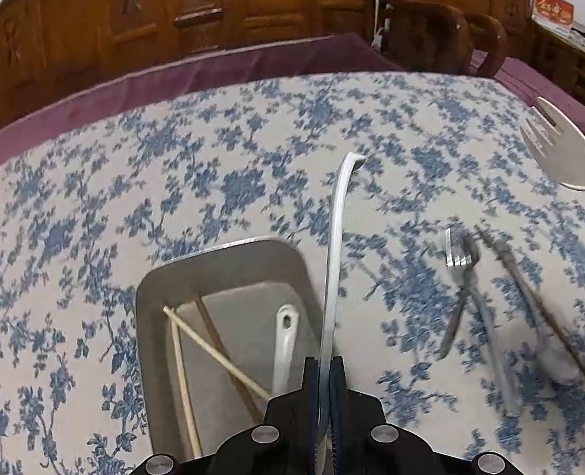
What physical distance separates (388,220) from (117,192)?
318 millimetres

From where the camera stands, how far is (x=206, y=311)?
0.875 feet

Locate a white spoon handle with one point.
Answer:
(336, 238)

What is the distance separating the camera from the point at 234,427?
0.207 meters

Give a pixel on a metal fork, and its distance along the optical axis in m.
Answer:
(461, 261), 0.295 m

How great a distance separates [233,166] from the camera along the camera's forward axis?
393mm

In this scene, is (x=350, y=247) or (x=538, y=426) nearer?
(x=538, y=426)

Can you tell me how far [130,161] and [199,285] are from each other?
0.257 meters

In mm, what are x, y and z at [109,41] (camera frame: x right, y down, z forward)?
(-634, -690, 901)

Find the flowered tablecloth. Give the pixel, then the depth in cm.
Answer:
(74, 238), 33.4 cm

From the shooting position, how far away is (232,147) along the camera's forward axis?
0.418 meters

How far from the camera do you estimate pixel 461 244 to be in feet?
1.011

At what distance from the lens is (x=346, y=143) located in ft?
1.371

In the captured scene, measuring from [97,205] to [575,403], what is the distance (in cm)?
54.5

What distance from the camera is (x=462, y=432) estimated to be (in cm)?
19.5

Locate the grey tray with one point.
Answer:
(219,271)

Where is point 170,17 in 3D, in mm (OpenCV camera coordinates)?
(-422, -748, 919)

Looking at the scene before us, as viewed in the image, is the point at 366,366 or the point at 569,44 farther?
the point at 569,44

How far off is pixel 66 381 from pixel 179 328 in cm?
11.9

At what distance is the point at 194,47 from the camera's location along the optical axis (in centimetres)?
100.1

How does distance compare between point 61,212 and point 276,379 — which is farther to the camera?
point 61,212
